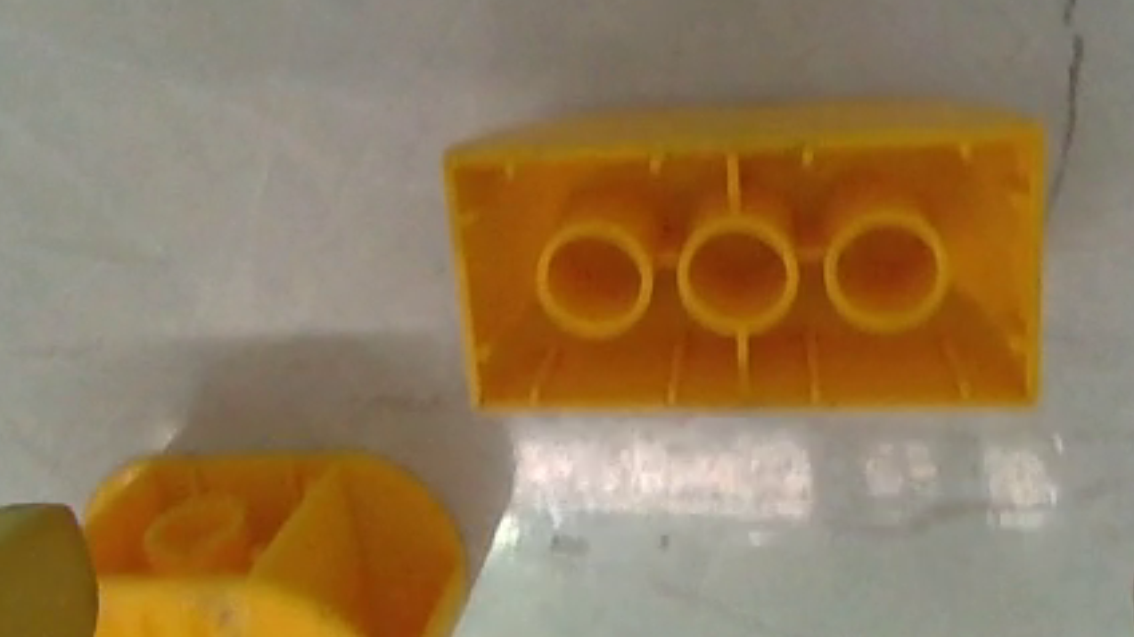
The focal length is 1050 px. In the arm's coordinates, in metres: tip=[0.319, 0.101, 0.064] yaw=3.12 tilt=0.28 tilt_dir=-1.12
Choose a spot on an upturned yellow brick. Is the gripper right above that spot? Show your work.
Upturned yellow brick: at (744, 255)
Spot straight below the gripper: (644, 419)
Gap right in the image ≈ 0.011 m
Gap up in the image ≈ 0.017 m
Image right, in the arm's axes = (cos(yaw), sin(yaw)) = (cos(3.12), sin(3.12)) = (-1.000, 0.022)
Image up, in the arm's axes = (-sin(yaw), cos(yaw)) = (-0.022, -1.000)
Move = gap right · image right + gap up · image up = 0.011 · (-1.000, 0.022) + 0.017 · (-0.022, -1.000) = (-0.011, -0.017) m
New position = tip + move = (0.319, 0.101) + (-0.011, -0.017) = (0.308, 0.084) m
Length of the move = √((-0.011)² + (-0.017)²) = 0.02025 m
Lined up (within 0.02 m)? 0.02025 ≥ 0.02, so no
